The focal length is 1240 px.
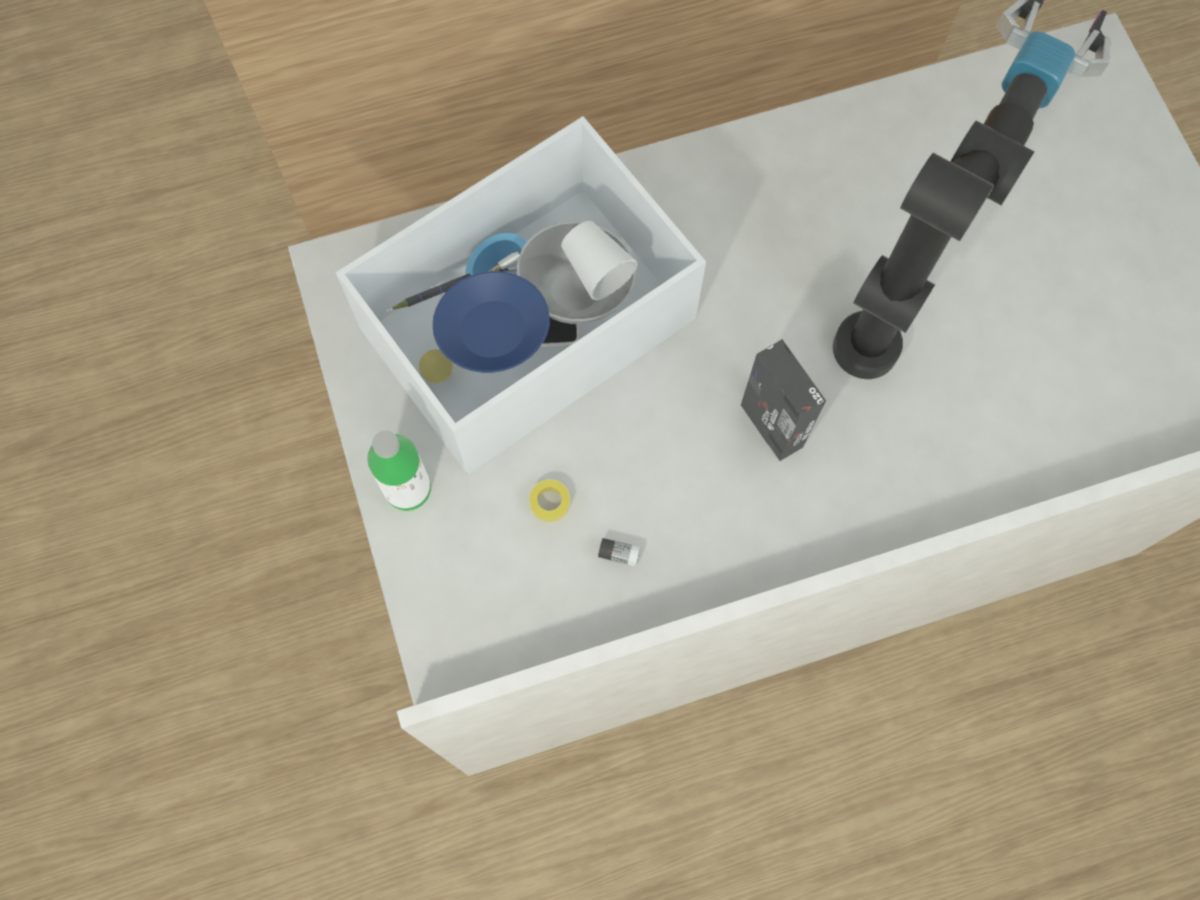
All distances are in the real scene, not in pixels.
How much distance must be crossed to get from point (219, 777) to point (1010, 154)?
1.660 m

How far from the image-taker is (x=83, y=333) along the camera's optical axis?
246.3 cm

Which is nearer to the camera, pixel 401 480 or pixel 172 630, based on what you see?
pixel 401 480

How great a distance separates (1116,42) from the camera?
185.5 cm

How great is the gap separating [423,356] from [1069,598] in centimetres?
134.2

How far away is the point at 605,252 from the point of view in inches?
61.15

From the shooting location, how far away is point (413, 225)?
1563 millimetres

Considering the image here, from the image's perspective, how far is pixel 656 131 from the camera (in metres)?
2.422

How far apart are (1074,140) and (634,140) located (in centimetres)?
89.5

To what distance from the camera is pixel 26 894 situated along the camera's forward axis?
2131 mm

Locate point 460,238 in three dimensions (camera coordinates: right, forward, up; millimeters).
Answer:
(-186, 1657, 282)

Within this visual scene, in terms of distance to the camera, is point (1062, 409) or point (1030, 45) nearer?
point (1030, 45)

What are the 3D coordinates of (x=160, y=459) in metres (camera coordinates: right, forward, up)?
(-0.841, 2.380, -0.018)

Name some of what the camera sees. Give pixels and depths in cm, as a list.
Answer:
- cup (598, 260): 155.1 cm
- bottle (398, 470): 148.7 cm

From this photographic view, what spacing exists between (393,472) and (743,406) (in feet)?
1.572

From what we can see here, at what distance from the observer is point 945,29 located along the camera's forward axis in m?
2.413

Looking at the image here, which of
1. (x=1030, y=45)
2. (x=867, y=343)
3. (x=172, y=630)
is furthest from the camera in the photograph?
(x=172, y=630)

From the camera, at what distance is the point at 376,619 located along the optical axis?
2284 millimetres
